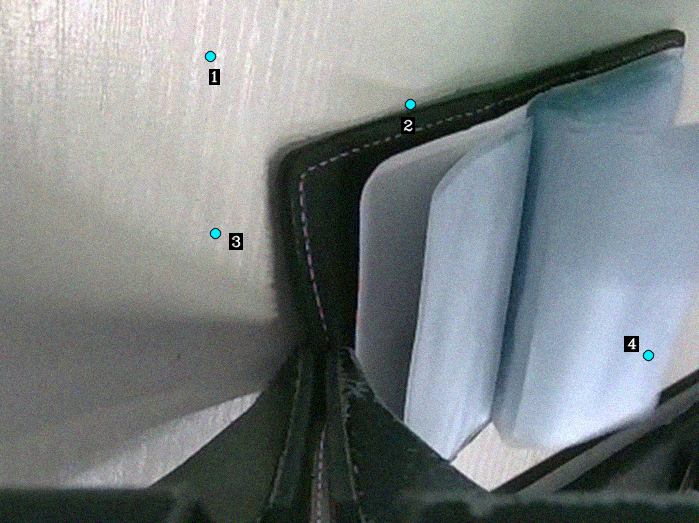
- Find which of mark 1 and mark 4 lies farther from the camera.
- Mark 4.
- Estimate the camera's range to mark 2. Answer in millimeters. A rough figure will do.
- 138 mm.
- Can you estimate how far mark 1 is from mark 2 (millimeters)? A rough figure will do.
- 47 mm.
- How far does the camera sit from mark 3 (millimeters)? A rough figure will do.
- 119 mm.
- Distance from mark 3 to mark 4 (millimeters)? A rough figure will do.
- 146 mm.
